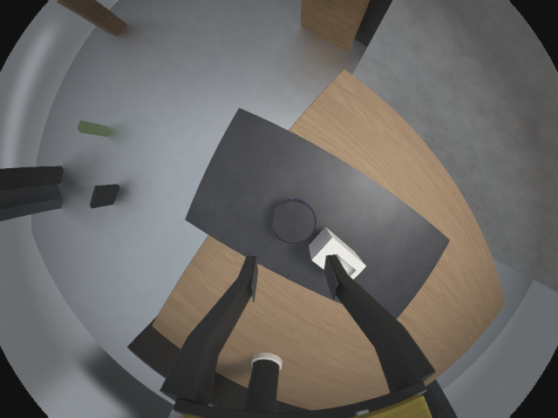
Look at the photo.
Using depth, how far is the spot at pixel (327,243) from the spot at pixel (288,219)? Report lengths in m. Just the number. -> 0.08
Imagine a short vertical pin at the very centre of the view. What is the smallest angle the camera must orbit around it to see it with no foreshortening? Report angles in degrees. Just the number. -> 81
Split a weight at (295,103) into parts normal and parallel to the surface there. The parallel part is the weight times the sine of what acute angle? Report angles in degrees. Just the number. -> 0
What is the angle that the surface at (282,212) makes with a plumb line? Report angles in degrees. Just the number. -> 89
